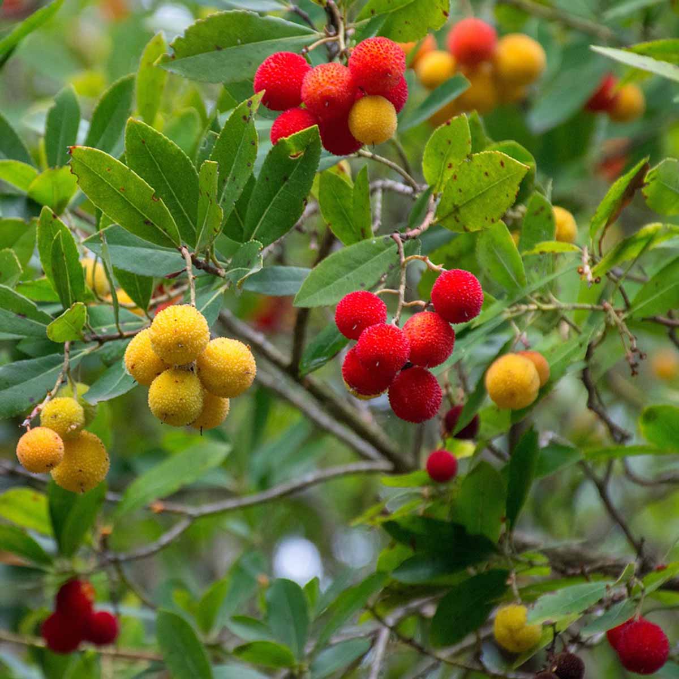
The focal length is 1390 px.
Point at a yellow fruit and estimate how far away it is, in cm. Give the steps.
Location: (179, 334)
Endpoints: (166, 362), (192, 306)
Size in pixels = √((192 - 166)² + (362 - 306)²) = 62 px
Real size ≈ 1.9 cm
Depth = focal length × real size / size in pixels = 1390 × 1.9 / 62 = 42.6 cm
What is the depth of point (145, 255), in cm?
48.8
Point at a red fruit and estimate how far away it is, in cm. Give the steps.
Location: (281, 80)
Endpoints: (271, 110), (291, 51)
Size in pixels = √((291 - 271)² + (110 - 51)²) = 62 px
Real size ≈ 2.1 cm
Depth = focal length × real size / size in pixels = 1390 × 2.1 / 62 = 47.1 cm
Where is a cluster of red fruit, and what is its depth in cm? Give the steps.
Location: (405, 345)
Endpoints: (352, 394), (475, 277)
Size in pixels = √((475 - 352)² + (394 - 277)²) = 170 px
Real size ≈ 5.6 cm
Depth = focal length × real size / size in pixels = 1390 × 5.6 / 170 = 45.8 cm
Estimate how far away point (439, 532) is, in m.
0.569
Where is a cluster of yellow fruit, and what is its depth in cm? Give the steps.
Location: (188, 368)
Endpoints: (142, 330), (228, 403)
Size in pixels = √((228 - 142)² + (403 - 330)²) = 113 px
Real size ≈ 3.6 cm
Depth = focal length × real size / size in pixels = 1390 × 3.6 / 113 = 44.3 cm
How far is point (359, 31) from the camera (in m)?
0.516
